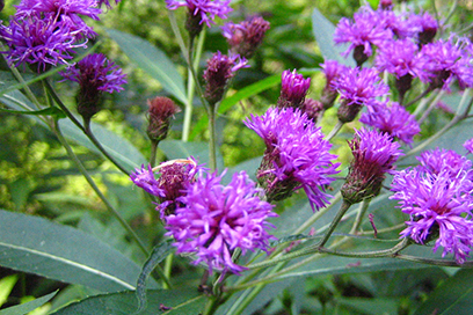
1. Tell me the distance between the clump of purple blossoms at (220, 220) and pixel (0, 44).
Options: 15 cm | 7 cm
7 cm
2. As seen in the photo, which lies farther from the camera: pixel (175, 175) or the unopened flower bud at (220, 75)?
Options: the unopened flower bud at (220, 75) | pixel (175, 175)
the unopened flower bud at (220, 75)
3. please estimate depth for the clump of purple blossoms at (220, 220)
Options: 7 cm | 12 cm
12 cm
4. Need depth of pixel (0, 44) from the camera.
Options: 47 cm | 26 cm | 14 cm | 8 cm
14 cm
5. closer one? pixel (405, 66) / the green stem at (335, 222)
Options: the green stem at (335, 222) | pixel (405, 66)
the green stem at (335, 222)
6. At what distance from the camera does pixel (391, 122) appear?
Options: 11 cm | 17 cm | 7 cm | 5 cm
17 cm
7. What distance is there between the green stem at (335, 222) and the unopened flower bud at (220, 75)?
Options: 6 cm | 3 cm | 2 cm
6 cm
